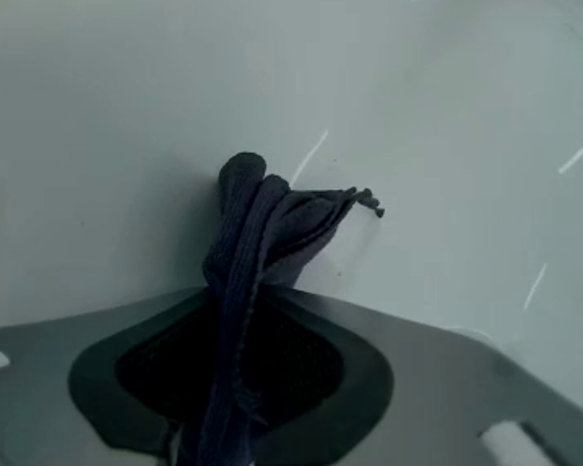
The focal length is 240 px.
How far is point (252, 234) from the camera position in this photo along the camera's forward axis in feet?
0.33

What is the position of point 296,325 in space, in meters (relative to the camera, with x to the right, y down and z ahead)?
(0.002, 0.031, 0.085)

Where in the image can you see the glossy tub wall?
(211, 2)

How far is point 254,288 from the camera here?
0.324ft

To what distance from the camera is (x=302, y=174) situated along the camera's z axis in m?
0.13

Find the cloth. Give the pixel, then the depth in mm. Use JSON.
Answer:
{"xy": [254, 236], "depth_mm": 101}

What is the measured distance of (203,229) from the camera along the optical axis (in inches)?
4.21

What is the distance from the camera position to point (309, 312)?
0.09m

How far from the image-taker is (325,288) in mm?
133

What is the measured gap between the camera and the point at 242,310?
0.322 feet

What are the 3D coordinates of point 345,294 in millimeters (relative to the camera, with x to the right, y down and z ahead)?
(29, 33, 137)

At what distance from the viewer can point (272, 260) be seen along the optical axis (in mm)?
108

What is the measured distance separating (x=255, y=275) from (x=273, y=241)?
0.054ft
